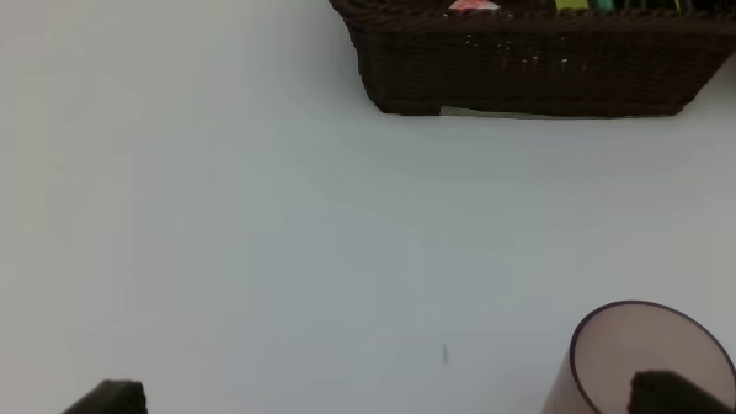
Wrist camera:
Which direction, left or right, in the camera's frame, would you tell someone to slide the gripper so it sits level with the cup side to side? right
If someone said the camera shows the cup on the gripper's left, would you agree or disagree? disagree
